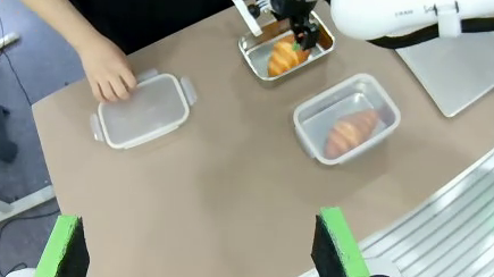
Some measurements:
> Quick check: width of the croissant @ [353, 129], in millimetres? A rough figure will do.
It measures about 61 mm.
> Let me know the depth of the container @ [358, 93]. Report lengths in millimetres. A rough figure will do.
Depth: 811 mm.
> depth from camera for the croissant @ [353, 129]
Report lengths in millimetres. A rough figure will do.
741 mm from the camera.
